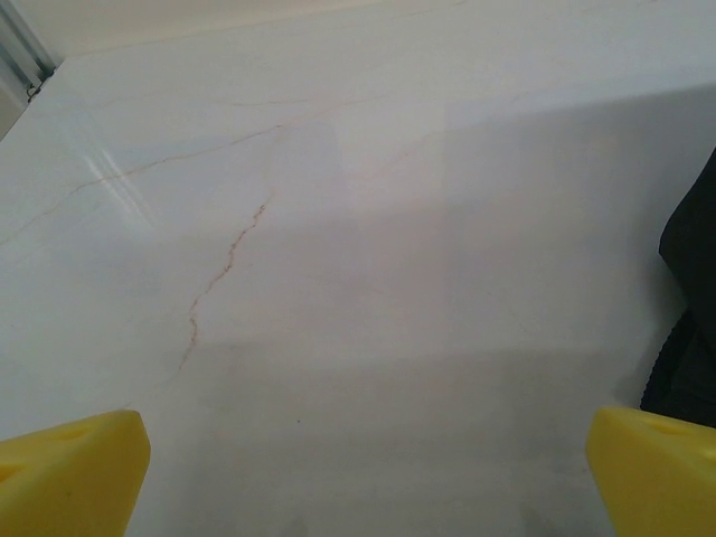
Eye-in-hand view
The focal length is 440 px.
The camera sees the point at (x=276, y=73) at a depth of 33.4cm.
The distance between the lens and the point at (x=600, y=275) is 17.9cm.
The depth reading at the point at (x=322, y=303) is 19.3cm.
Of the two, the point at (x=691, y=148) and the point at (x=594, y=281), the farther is the point at (x=691, y=148).
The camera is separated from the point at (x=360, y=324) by 18.3cm.
